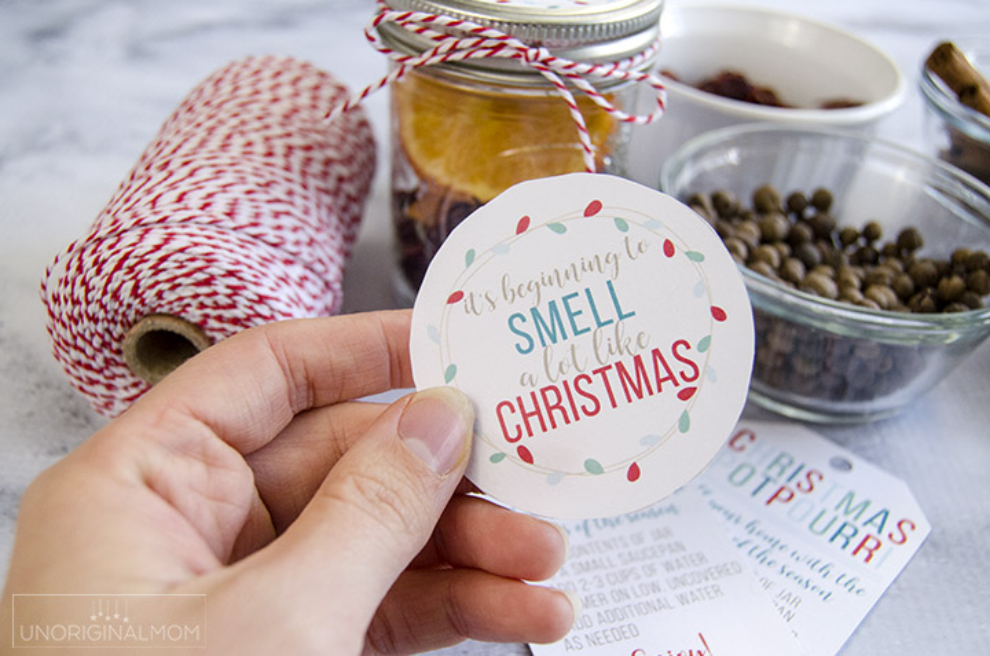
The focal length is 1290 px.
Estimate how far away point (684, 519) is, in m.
0.321
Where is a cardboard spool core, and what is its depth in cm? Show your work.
Location: (161, 345)
Opposite edges: (124, 359), (202, 330)
Span in the image = √((202 − 124)² + (359 − 330)²) = 83 px
Actual span ≈ 2.0 cm
Distance = focal length × actual span ÷ span in the image = 1290 × 2.0 ÷ 83 = 31.1 cm
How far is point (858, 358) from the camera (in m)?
0.330
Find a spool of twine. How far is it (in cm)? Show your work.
Location: (215, 230)
Opposite edges: (69, 376), (347, 90)
Span in the image = √((347 − 69)² + (376 − 90)²) = 399 px
Actual span ≈ 9.6 cm
Distance = focal length × actual span ÷ span in the image = 1290 × 9.6 ÷ 399 = 31.0 cm
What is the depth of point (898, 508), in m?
0.331
